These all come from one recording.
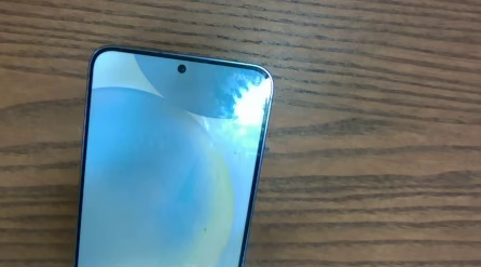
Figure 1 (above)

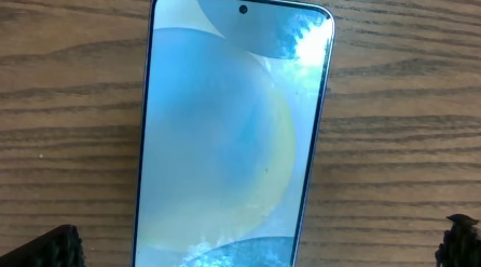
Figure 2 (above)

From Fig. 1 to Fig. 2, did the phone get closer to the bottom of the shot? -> no
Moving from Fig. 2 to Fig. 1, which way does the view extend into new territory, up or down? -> up
